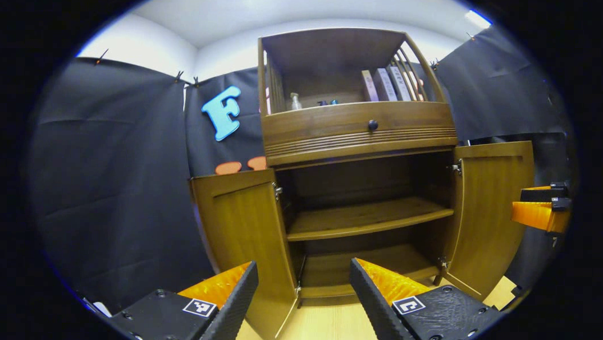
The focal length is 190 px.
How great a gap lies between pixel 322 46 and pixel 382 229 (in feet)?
2.565

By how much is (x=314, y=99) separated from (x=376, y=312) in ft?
2.965

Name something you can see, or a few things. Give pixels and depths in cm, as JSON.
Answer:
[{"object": "wooden shoe cabinet", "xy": [359, 141], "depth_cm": 41.6}, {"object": "small bottle", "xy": [295, 101], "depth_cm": 79.4}]

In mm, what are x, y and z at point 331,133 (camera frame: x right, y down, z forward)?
(72, -99, 426)

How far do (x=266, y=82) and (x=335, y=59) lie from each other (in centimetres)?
39.0

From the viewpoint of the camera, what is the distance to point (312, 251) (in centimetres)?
76.0

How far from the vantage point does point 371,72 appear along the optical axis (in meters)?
0.694

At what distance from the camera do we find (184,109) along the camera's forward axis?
0.879 metres

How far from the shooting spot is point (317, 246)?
29.87 inches

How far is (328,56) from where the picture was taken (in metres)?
0.658

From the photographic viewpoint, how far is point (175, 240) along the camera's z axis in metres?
0.641

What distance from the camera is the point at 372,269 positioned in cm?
10.4

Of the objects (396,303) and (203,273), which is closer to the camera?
(396,303)

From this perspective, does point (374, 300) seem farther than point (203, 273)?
No

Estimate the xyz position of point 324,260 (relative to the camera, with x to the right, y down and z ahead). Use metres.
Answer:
(0.101, 0.444, 0.699)

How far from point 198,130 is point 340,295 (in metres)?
1.084

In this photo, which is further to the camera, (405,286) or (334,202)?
(334,202)

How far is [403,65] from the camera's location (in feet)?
1.793
